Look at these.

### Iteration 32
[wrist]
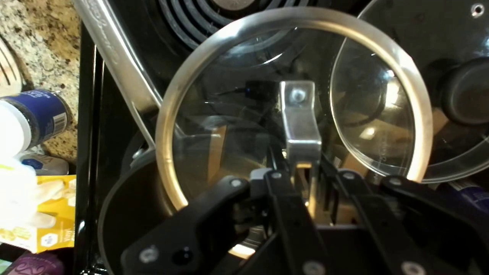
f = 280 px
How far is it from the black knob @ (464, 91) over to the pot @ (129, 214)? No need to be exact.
30 centimeters
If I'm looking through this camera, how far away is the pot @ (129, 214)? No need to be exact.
26 centimeters
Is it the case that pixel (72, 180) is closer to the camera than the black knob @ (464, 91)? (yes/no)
No
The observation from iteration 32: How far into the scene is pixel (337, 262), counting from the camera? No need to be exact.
7 centimeters
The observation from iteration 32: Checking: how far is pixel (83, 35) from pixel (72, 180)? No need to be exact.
19 centimeters

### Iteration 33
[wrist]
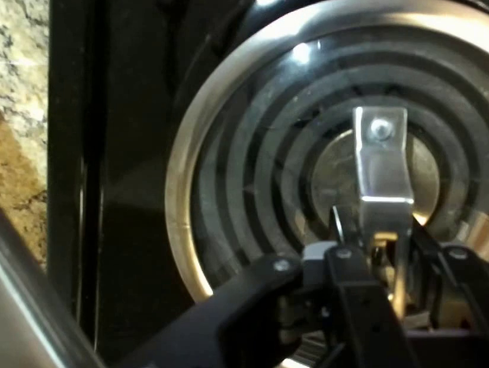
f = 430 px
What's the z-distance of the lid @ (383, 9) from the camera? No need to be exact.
16 centimeters
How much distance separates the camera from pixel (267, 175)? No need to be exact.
18 centimeters
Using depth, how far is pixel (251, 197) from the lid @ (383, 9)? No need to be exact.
9 centimeters
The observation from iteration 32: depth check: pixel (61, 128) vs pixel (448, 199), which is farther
Pixel (61, 128)
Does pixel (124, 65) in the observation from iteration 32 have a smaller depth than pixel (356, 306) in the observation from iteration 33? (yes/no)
No
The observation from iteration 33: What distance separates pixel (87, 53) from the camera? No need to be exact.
19 centimeters
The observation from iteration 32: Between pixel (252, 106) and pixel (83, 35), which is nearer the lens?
Pixel (252, 106)
